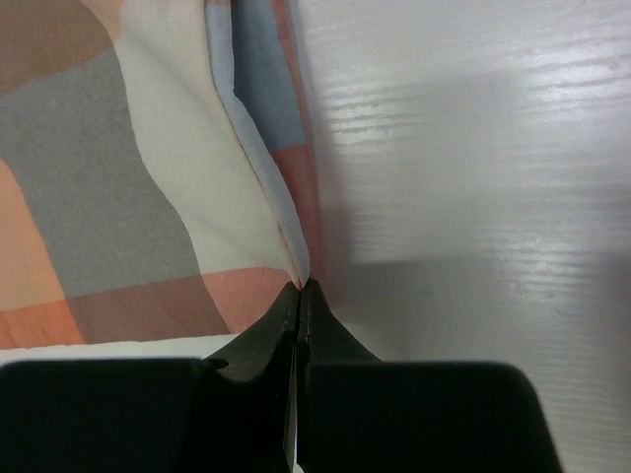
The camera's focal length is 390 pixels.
Could you estimate how far the cloth located at (118, 177) is from the camera?
a. 0.334 meters
b. 0.097 meters
c. 0.180 meters
d. 0.618 meters
-> c.
Between the spot at pixel (299, 312) and the spot at pixel (275, 233), which is nearer the lens?
a. the spot at pixel (275, 233)
b. the spot at pixel (299, 312)
-> b.
What's the distance to the spot at pixel (415, 191) from the camera position?
a. 0.135 meters
b. 0.213 meters
-> a.
Tell me: the spot at pixel (177, 33) or the spot at pixel (583, 138), which is nearer the camera?
a. the spot at pixel (583, 138)
b. the spot at pixel (177, 33)
-> a.
